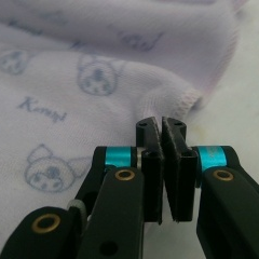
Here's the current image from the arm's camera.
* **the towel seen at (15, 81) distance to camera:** 0.13 metres
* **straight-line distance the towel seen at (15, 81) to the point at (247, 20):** 0.16 metres
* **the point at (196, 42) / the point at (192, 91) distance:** 0.04 metres
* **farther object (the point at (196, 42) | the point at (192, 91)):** the point at (196, 42)
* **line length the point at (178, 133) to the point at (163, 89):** 0.04 metres
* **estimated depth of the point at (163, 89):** 0.11 metres
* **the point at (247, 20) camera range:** 0.17 metres
